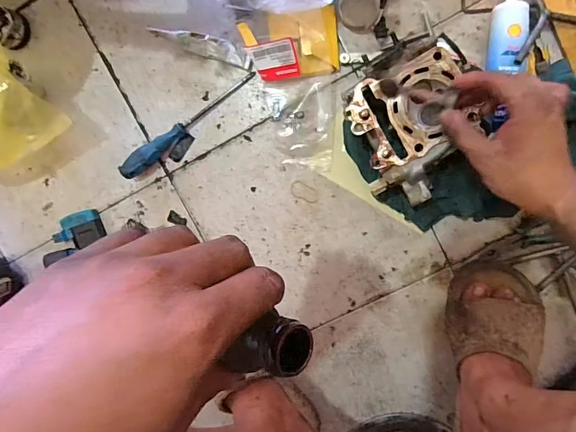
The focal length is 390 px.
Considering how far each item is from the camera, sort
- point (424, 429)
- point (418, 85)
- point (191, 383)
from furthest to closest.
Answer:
point (424, 429) > point (418, 85) > point (191, 383)

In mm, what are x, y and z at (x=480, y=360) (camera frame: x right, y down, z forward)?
(223, 168, 446)

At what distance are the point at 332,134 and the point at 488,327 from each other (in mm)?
315

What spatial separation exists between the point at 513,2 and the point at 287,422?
0.584 m

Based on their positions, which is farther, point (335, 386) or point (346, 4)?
point (335, 386)

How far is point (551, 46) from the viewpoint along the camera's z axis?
0.470 metres

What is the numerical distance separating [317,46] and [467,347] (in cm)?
41.2

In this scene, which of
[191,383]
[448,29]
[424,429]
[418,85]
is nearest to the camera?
[191,383]

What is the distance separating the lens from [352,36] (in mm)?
518

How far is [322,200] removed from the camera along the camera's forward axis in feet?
1.802

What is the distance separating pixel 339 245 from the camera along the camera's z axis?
545mm

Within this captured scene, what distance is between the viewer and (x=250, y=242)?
556mm

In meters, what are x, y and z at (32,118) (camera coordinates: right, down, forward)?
(-0.330, -0.127, 0.526)

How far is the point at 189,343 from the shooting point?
0.128m

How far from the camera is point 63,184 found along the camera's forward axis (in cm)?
60.2

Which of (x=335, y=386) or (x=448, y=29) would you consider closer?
(x=448, y=29)

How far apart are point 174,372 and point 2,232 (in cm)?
65.1

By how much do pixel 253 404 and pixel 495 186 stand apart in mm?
389

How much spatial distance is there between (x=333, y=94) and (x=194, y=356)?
44.9 cm

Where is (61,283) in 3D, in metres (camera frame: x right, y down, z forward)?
(-0.078, 0.024, 0.141)

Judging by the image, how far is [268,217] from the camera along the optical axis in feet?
1.822

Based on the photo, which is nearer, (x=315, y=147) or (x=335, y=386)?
(x=315, y=147)

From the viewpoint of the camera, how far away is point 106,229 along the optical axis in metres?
0.606
